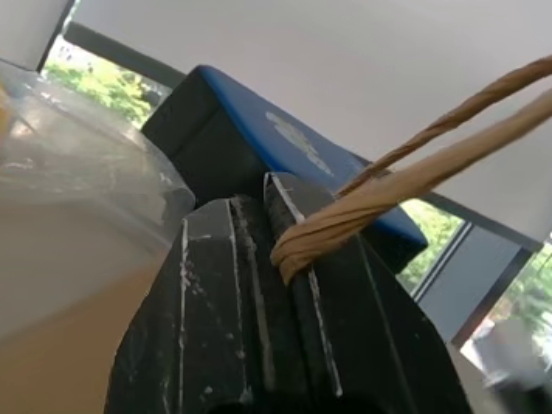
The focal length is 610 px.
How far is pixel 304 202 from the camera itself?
77 millimetres

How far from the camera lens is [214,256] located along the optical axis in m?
0.068

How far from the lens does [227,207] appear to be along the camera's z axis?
0.272 feet

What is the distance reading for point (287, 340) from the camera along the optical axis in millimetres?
62

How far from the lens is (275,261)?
2.72 inches

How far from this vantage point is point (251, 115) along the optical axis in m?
0.592

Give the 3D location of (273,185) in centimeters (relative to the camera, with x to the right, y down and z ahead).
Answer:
(0.0, -0.3, 8.7)

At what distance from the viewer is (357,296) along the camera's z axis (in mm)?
65

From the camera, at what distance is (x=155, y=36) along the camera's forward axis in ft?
2.652

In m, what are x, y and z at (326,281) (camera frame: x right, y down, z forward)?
(0.005, 0.008, 0.066)

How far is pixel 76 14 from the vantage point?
0.745 meters

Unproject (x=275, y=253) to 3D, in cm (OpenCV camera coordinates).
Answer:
(0.0, 0.5, 6.9)
